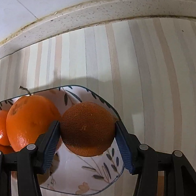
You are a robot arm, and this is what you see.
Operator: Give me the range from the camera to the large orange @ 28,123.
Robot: 10.7 centimeters from the camera.
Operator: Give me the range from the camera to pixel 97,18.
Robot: 17.6 centimeters from the camera.
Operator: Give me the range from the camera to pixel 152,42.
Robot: 16.3 centimeters from the camera.
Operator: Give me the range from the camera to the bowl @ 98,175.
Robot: 14.4 centimeters from the camera.
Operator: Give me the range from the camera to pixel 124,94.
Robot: 16.5 centimeters from the camera.
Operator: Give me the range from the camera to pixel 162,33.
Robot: 16.0 centimeters from the camera.
